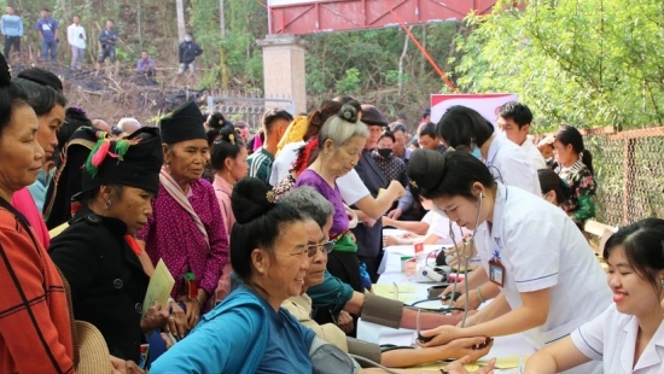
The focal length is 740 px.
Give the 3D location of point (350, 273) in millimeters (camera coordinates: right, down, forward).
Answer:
(77, 352, 3028)

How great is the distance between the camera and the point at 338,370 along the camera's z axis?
79.1 inches

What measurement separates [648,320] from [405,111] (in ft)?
73.0

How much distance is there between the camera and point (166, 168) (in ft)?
8.97

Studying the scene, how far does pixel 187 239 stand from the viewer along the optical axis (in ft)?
8.81

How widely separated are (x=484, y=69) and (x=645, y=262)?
535 inches

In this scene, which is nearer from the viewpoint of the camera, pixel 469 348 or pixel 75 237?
pixel 75 237

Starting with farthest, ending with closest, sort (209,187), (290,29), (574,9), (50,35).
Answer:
(50,35) → (290,29) → (574,9) → (209,187)

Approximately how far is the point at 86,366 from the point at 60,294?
7.3 inches

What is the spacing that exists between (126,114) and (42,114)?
57.6 ft

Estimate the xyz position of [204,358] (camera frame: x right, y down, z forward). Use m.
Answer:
(-0.27, 0.36, 1.59)

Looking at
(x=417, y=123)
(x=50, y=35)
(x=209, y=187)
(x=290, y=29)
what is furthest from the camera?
(x=417, y=123)

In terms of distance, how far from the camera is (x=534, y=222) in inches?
84.7

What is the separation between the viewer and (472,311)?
9.07ft

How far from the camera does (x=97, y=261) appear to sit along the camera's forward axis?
1880 millimetres

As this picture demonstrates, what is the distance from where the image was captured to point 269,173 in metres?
4.43

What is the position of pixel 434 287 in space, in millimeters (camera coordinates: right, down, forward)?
(458, 452, 3308)

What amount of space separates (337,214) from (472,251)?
0.59 m

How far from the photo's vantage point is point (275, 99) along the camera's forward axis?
13.2 meters

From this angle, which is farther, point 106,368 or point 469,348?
point 469,348

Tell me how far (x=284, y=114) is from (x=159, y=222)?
2233 millimetres

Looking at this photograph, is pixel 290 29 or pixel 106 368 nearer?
pixel 106 368

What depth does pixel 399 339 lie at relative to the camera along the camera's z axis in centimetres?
261
